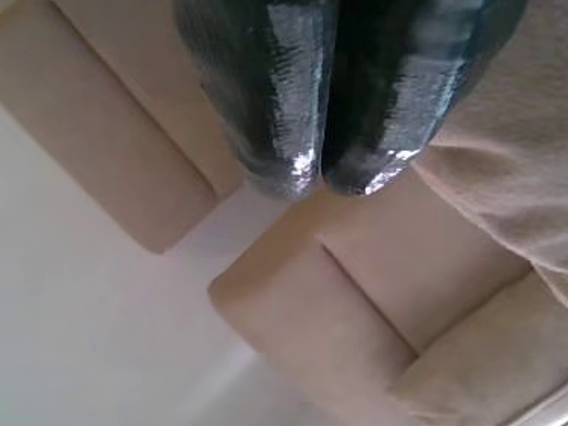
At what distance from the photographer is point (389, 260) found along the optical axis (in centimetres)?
97.6

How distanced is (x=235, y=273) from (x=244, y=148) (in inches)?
36.37

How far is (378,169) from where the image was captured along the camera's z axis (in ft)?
0.288

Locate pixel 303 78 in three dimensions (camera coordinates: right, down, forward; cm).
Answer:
(0.2, -1.4, 6.3)

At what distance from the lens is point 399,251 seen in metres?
0.971

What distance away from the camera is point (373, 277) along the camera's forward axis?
985 mm

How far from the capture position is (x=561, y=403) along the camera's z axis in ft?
3.198

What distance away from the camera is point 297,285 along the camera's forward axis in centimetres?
96.3

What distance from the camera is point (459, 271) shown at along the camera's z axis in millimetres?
990

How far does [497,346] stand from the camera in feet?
3.166

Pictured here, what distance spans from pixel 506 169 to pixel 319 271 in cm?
85.2

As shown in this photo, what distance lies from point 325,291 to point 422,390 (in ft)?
0.750

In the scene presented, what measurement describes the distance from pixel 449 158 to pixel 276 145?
7.2 cm

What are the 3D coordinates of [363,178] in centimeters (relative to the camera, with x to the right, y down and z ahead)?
(1.2, -0.5, 9.2)

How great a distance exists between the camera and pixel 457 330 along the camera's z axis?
3.285 feet

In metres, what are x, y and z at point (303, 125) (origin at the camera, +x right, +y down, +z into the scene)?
(0.002, -0.010, 0.071)

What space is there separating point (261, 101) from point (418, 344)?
1.023m

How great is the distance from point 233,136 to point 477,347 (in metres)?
0.977
